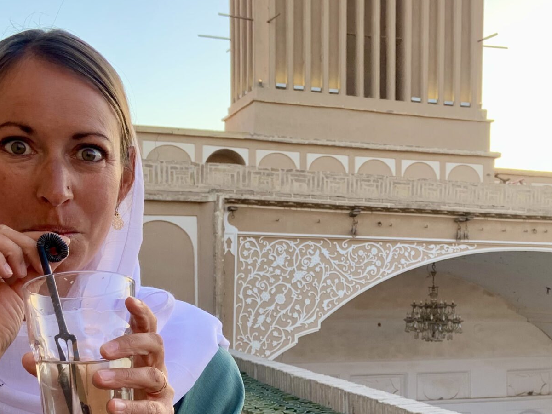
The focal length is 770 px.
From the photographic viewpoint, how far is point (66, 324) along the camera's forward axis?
79 centimetres

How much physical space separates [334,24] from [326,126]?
194 cm

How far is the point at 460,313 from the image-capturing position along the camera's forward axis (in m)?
14.9

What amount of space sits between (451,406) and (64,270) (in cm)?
1437

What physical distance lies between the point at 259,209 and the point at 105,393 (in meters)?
9.00

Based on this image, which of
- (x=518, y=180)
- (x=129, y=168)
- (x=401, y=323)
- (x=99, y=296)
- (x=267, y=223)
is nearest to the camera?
(x=99, y=296)

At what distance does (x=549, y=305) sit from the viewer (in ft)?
47.9

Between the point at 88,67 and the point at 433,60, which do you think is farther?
the point at 433,60

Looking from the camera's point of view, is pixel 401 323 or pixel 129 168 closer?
pixel 129 168

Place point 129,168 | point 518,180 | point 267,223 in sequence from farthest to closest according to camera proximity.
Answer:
point 518,180, point 267,223, point 129,168

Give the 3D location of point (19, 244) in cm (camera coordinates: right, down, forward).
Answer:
(-26, 4, 82)

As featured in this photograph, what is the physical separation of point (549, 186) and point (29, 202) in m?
11.2

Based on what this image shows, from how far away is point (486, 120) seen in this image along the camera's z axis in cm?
1566

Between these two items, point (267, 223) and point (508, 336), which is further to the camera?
point (508, 336)

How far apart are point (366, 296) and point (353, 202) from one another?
14.5 feet

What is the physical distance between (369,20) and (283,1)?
1760mm

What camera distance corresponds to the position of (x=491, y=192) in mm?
10848

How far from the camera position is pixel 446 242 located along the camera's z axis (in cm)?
1056

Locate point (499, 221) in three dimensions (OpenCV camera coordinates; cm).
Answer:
(322, 21, 1091)

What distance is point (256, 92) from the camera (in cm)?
1483

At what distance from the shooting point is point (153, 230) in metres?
9.49

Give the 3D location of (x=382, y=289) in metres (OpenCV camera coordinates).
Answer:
(1.97, 1.52, 14.15)

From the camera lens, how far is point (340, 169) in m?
15.0
